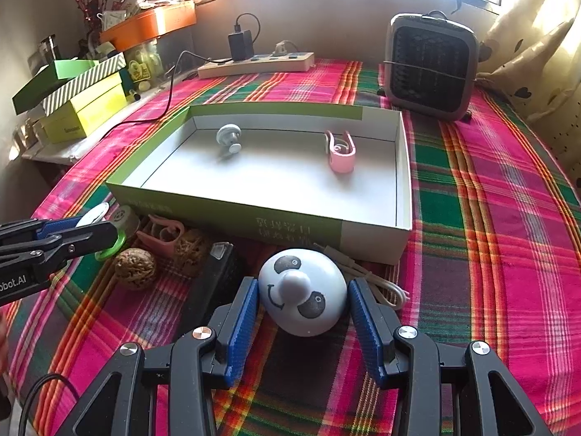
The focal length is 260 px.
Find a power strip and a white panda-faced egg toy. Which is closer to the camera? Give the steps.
Power strip: at (258, 62), depth ≈ 43.5 cm
White panda-faced egg toy: at (301, 296), depth ≈ 10.6 cm
Comparison: 10.6 < 43.5
Answer: white panda-faced egg toy
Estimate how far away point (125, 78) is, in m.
0.504
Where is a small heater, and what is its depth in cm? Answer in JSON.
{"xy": [432, 66], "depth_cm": 23.2}
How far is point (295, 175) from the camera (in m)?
0.212
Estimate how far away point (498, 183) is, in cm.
19.6
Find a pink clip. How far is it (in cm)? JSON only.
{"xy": [163, 234], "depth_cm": 16.5}
